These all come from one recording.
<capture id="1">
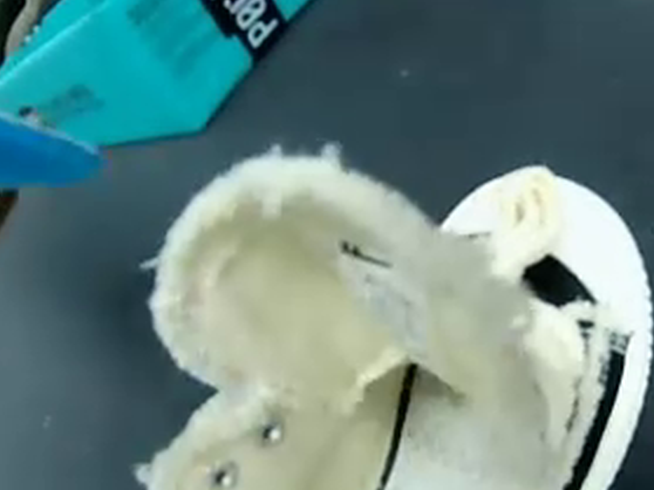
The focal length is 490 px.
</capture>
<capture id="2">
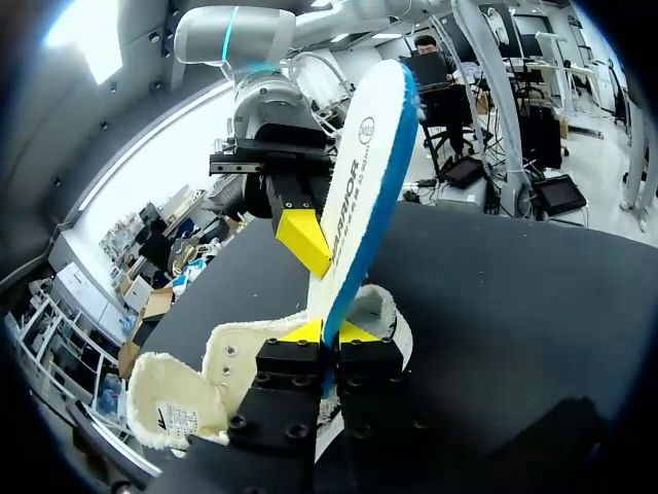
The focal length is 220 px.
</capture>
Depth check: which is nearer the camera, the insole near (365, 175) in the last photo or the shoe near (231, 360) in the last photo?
the insole
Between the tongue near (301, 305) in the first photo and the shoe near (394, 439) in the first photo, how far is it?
approx. 3.5 inches
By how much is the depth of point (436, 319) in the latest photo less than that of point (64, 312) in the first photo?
8.1 inches
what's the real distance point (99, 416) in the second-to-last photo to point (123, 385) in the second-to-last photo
approx. 1.1 inches
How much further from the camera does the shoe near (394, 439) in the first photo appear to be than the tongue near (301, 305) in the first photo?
approx. 2.4 inches
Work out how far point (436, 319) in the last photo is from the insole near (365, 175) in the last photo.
approx. 5.9 inches
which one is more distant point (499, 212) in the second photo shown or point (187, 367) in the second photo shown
point (499, 212) in the second photo shown
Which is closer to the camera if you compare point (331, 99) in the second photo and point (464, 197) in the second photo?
point (464, 197) in the second photo
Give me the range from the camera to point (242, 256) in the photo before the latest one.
approx. 4.0 inches
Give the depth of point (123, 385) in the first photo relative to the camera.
approx. 11.4 inches
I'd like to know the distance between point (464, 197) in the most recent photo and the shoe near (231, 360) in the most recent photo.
approx. 42.0 inches
